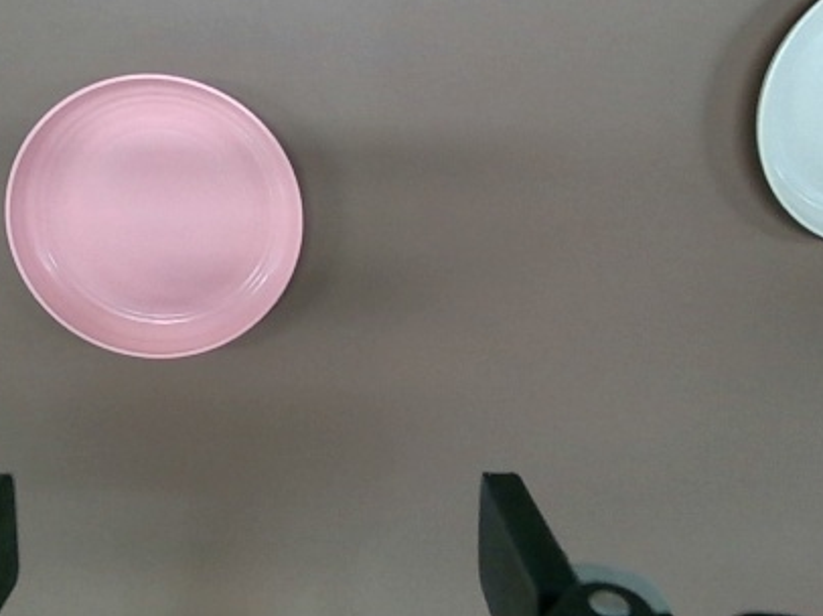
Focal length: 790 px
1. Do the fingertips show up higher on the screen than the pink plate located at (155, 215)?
no
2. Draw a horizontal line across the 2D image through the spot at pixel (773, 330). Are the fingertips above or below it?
below
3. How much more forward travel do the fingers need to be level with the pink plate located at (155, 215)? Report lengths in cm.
38.7
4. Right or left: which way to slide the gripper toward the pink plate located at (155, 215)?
left
